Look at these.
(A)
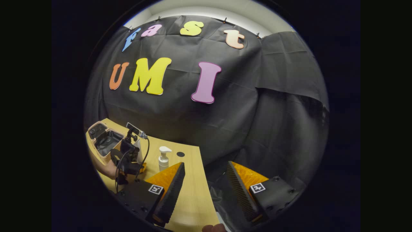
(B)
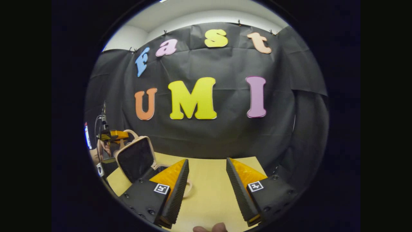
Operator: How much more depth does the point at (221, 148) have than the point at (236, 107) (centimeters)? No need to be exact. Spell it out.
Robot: Eleven centimetres.
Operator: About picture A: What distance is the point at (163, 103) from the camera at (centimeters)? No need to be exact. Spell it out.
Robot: Seventy-one centimetres.
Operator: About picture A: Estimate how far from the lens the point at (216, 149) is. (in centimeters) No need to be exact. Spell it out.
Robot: Eighty-nine centimetres.
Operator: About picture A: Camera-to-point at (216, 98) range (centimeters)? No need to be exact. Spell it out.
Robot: Seventy-four centimetres.
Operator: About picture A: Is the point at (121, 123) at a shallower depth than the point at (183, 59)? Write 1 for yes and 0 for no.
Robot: 0
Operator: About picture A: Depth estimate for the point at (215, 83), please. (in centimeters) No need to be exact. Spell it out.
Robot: Seventy centimetres.
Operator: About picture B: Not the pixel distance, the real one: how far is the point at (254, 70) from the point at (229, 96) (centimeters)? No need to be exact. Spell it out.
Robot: Thirty centimetres.
